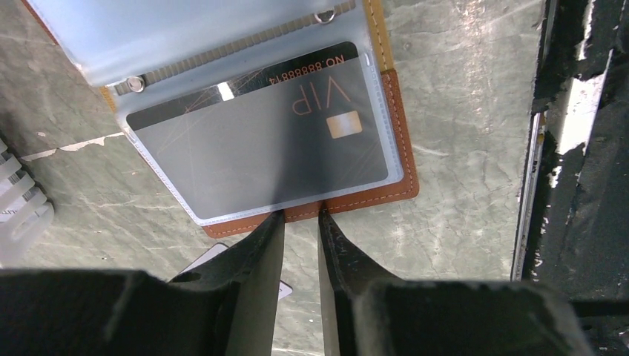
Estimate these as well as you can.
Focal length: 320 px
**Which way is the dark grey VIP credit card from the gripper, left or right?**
Left.

